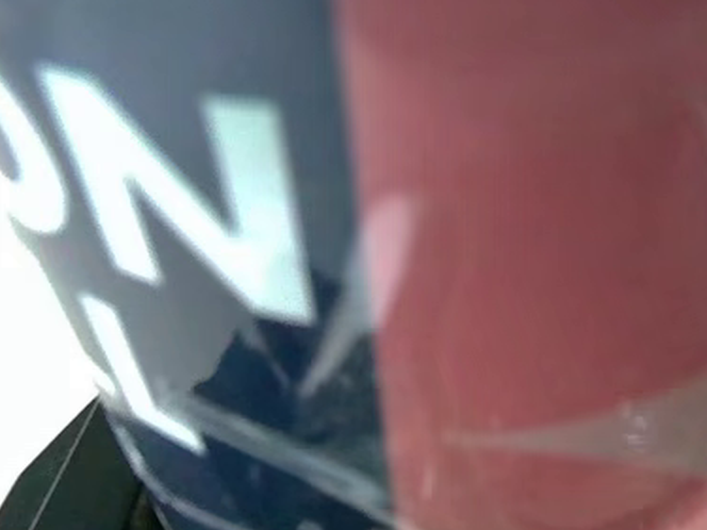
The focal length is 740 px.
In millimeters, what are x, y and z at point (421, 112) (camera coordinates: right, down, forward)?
(4, -8, 39)

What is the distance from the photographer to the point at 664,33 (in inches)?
1.40

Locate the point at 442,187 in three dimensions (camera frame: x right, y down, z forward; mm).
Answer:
(5, -4, 40)

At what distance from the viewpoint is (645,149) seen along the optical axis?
1.51 inches

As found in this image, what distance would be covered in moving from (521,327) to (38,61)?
32 mm

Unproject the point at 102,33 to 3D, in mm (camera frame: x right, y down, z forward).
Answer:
(-13, -13, 41)

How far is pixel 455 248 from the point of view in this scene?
0.04 m

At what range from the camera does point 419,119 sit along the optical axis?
0.04 m

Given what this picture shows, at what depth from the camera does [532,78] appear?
0.04 meters

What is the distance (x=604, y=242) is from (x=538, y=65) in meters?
0.01

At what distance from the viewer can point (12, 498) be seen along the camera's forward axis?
69 mm

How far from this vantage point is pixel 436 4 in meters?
0.04

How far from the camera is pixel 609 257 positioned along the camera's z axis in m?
0.04

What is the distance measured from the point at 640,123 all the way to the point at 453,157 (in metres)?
0.01

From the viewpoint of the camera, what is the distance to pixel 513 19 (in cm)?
3.6
